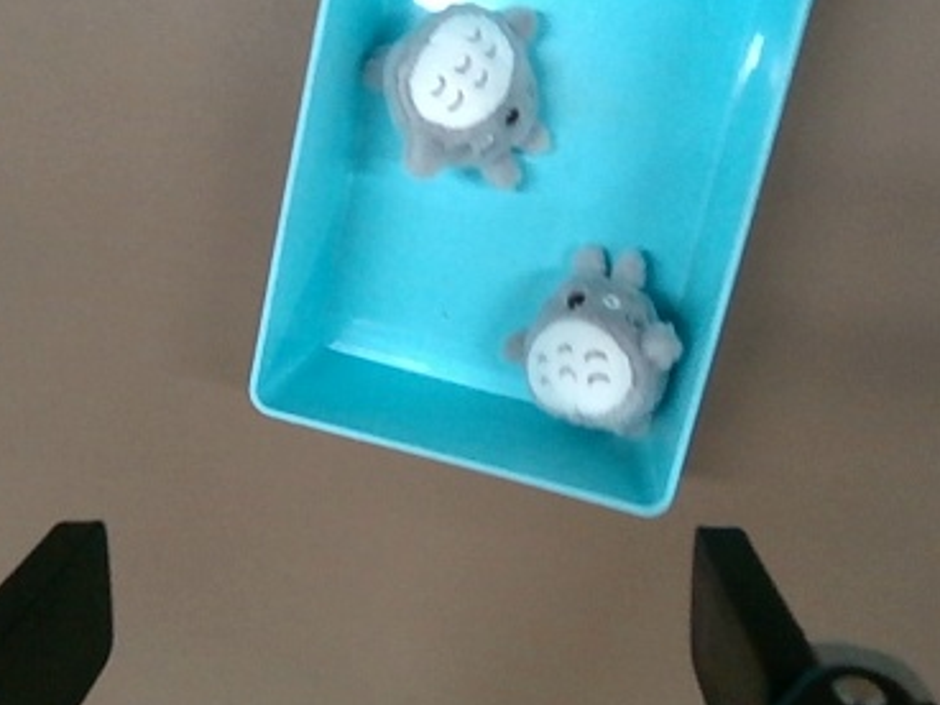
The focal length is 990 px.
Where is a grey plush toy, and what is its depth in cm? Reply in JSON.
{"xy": [598, 353], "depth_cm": 54.1}
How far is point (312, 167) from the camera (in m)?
0.557
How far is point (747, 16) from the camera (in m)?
0.585
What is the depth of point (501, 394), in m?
0.639
